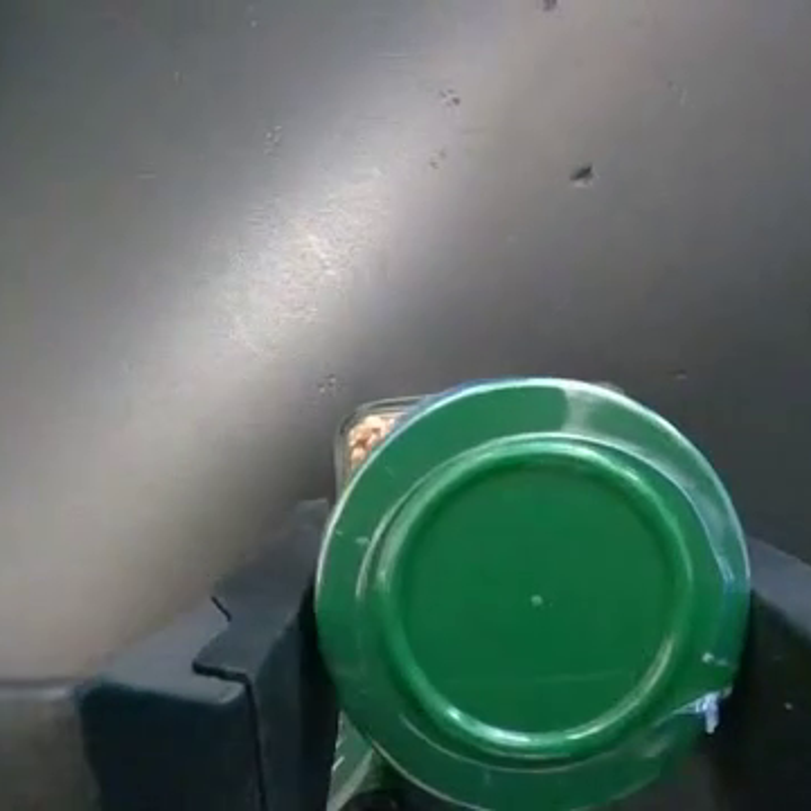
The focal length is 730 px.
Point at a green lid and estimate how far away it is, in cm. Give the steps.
Pixel: (532, 575)
Endpoints: (319, 586), (746, 602)
Apparent size = sqrt((746 - 319)^2 + (602 - 586)^2) = 427 px
True size ≈ 4.4 cm
Depth = focal length * true size / apparent size = 730 * 4.4 / 427 = 7.5 cm
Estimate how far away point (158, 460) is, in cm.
17.0
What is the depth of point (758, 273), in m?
0.184
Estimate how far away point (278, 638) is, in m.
0.065
